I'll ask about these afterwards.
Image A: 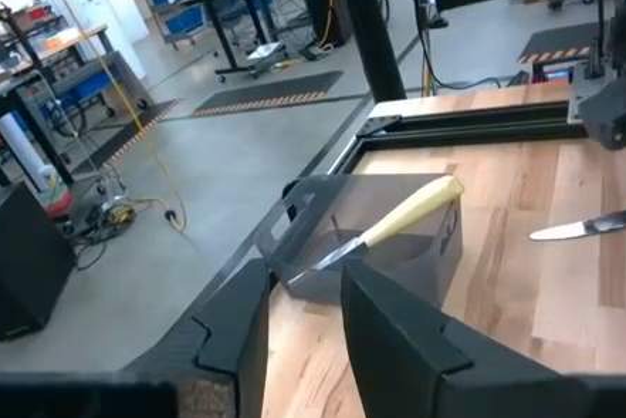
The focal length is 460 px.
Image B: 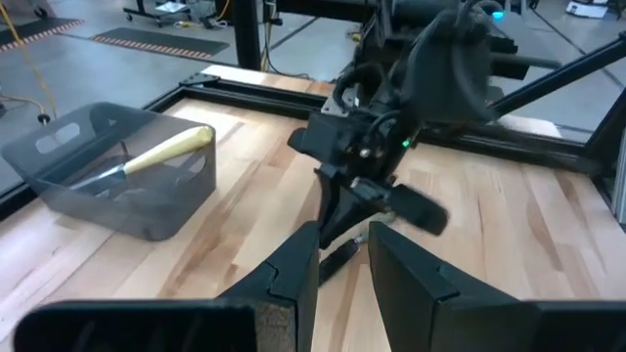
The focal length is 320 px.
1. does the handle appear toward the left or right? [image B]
Left.
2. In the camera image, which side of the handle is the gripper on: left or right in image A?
Left.
